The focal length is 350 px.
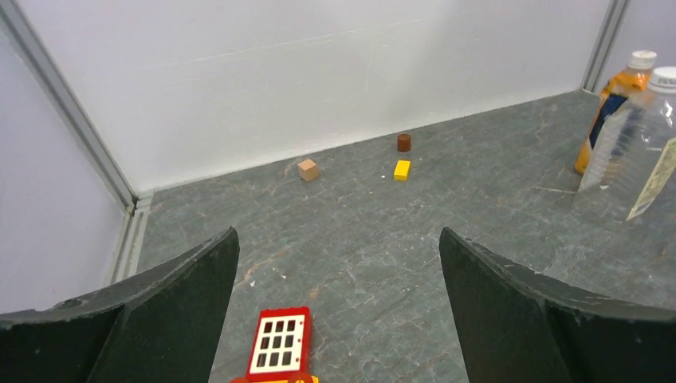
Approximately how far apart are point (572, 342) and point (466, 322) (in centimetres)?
5.6

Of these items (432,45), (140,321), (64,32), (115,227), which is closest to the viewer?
(140,321)

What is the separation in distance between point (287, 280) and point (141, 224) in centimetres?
33.9

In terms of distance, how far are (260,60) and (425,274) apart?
0.499 metres

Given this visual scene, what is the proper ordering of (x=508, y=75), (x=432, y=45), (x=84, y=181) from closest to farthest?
(x=84, y=181), (x=432, y=45), (x=508, y=75)

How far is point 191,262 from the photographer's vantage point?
0.103m

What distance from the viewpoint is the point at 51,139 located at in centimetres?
55.5

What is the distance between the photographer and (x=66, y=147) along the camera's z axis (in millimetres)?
589

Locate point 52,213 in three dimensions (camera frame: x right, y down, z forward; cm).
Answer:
(-43.7, 3.1, 51.2)

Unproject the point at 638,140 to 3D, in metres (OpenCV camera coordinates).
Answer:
(0.386, -0.069, 0.446)

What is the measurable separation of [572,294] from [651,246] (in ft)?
1.897

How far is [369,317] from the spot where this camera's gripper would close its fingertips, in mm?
340

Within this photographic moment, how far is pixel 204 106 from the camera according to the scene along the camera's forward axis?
690 mm

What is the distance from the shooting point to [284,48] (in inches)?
26.42

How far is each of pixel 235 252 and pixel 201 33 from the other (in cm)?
60.2

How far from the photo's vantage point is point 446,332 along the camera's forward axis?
0.428m

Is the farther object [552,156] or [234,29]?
[552,156]

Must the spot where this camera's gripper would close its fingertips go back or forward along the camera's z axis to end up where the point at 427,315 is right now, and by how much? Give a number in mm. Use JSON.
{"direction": "forward", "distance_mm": 299}

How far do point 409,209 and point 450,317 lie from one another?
0.698 ft

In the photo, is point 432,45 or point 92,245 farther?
point 432,45

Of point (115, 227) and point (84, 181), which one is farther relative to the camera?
point (115, 227)

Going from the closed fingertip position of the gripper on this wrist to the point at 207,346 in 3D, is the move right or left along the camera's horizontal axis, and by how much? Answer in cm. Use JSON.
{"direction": "left", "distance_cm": 4.3}

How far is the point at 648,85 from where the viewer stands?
0.431 m

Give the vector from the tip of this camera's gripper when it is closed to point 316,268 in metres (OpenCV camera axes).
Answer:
(-0.040, 0.097, 0.377)

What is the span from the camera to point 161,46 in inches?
23.94

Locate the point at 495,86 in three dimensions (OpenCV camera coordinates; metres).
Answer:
(0.380, -0.265, 0.859)

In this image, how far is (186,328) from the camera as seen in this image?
98 millimetres
